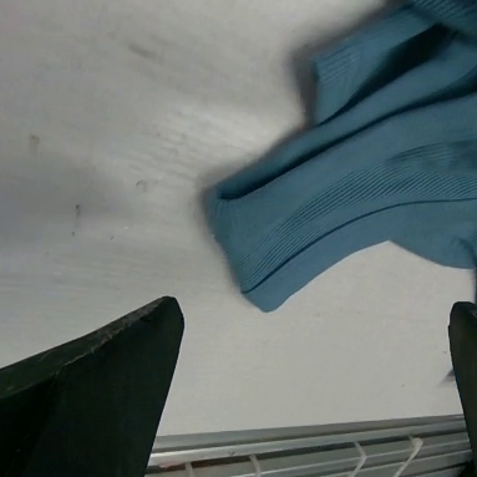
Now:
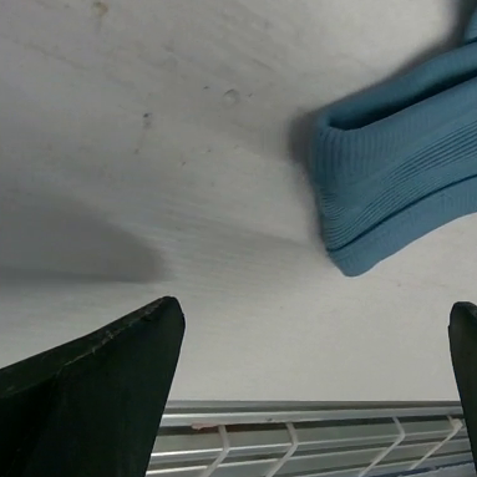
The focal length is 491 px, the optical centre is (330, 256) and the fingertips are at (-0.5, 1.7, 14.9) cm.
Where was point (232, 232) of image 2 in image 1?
[160, 286]
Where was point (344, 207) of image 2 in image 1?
[247, 256]
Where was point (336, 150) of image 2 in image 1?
[231, 213]
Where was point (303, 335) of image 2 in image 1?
[241, 368]
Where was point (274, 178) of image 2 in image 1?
[187, 241]
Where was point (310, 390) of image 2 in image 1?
[261, 419]
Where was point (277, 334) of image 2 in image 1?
[217, 369]
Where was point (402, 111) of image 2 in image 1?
[277, 179]
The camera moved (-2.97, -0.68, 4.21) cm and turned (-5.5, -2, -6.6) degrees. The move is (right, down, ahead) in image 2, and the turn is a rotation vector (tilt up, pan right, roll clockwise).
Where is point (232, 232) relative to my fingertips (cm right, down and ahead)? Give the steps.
In image 1: (160, 286)
Lens distortion: small
Without the rotation = (160, 286) rotated by (5.5, 2, 6.6) degrees = (179, 220)
Disparity in x = 179 - 232 = -53 px
Pixels from centre = 179 - 330 = -151 px
Depth = (focal length * move right - pixels from centre * move ahead) / disparity = (491 * (-2.97) - (-151) * 4.21) / (-53) = (-1458.27 - (-635.71)) / (-53) = -822.56 / (-53) = 15.5 cm
Right of the camera = (x - centre x) * depth / focal length = (232 - 330) * 15.5 / 491 = -3.1 cm
Down from the camera = (y - centre y) * depth / focal length = (232 - 256) * 15.5 / 491 = -0.8 cm
Offset = (right, down, depth) - fingertips = (-3.1, -0.8, 15.5) - (-0.5, 1.7, 14.9) = (-2.6, -2.5, 0.6) cm
Would the fingertips close on that exact spot? no
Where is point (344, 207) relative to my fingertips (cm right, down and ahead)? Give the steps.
In image 1: (247, 256)
Lens distortion: small
Without the rotation = (247, 256) rotated by (5.5, 2, 6.6) degrees = (267, 200)
Disparity in x = 267 - 344 = -77 px
Pixels from centre = 267 - 330 = -63 px
Depth = (focal length * move right - pixels from centre * move ahead) / disparity = (491 * (-2.97) - (-63) * 4.21) / (-77) = (-1458.27 - (-265.23)) / (-77) = -1193.04 / (-77) = 15.5 cm
Right of the camera = (x - centre x) * depth / focal length = (344 - 330) * 15.5 / 491 = 0.4 cm
Down from the camera = (y - centre y) * depth / focal length = (207 - 256) * 15.5 / 491 = -1.5 cm
Offset = (right, down, depth) - fingertips = (0.4, -1.5, 15.5) - (-0.5, 1.7, 14.9) = (0.9, -3.2, 0.6) cm
Would the fingertips close on that exact spot? no
